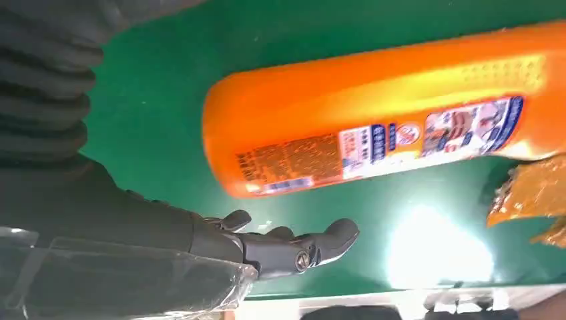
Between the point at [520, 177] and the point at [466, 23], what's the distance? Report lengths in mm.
about 198mm
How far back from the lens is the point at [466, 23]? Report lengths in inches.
about 6.4in
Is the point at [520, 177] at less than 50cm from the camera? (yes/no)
yes
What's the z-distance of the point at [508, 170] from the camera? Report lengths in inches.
about 11.0in
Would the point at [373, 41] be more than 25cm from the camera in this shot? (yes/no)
no
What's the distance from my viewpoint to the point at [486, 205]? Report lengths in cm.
about 32.8cm
